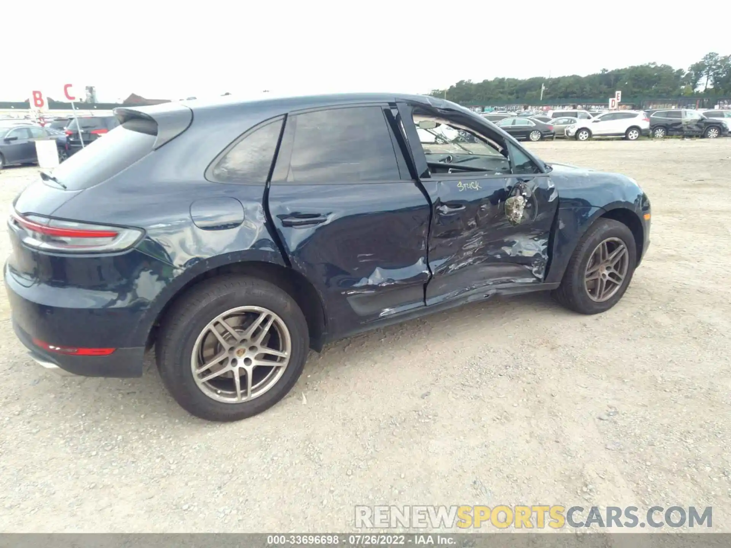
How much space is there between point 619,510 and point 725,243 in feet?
17.2

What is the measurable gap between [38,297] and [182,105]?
129cm

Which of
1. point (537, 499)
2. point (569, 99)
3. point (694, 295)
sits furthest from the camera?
point (569, 99)

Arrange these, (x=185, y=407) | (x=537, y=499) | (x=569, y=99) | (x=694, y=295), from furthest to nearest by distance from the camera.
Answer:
1. (x=569, y=99)
2. (x=694, y=295)
3. (x=185, y=407)
4. (x=537, y=499)

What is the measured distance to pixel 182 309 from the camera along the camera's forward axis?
8.12 feet

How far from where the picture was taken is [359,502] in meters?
2.21

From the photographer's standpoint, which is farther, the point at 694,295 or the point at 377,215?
the point at 694,295

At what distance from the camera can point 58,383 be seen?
3.13 metres

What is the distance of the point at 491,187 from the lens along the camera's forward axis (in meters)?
3.37

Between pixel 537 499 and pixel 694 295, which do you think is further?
pixel 694 295

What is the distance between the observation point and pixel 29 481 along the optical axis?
7.66ft

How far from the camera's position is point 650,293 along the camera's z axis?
4473 mm

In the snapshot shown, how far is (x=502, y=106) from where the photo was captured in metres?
55.6

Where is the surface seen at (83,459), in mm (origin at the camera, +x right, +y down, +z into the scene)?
(-1452, 954, 2492)

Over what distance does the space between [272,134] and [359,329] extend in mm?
1275

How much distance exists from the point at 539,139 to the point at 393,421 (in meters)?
26.5

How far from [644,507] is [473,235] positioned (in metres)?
1.83

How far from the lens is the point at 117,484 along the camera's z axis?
233 cm

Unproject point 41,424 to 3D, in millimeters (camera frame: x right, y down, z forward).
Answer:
(-1836, 856, 2744)

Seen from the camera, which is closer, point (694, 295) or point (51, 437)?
point (51, 437)

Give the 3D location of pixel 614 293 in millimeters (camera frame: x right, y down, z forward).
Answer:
(2098, 162, 4074)

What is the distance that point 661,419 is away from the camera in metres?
2.73

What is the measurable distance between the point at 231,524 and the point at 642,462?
2.00m
